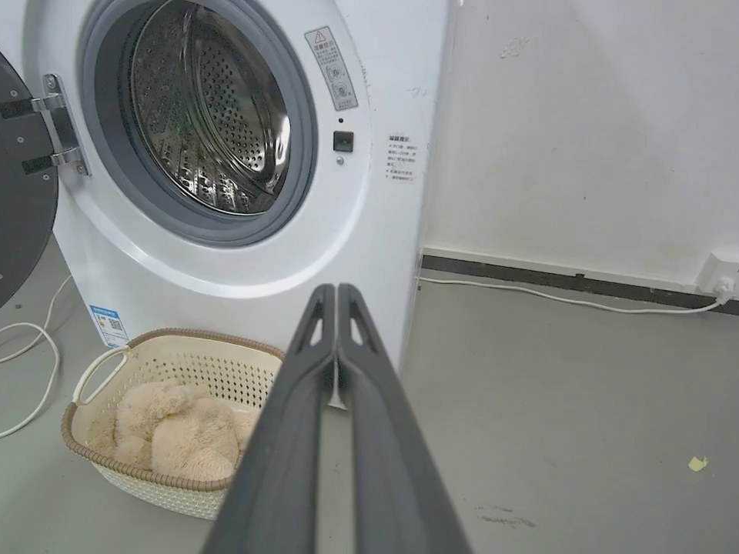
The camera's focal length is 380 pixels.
Prompt: depth of the spot at pixel (153, 519)
Response: 51.1 centimeters

Prompt: Looking from the camera, how much further away is the spot at pixel (441, 255) than the spot at pixel (185, 315)?
Response: 45.1 centimeters

Prompt: Which sits in front relative to the camera, the spot at pixel (633, 304) or the spot at pixel (145, 341)?
Response: the spot at pixel (145, 341)

Prompt: Give me the range from the camera to the spot at pixel (21, 159).
Response: 44.4 centimeters

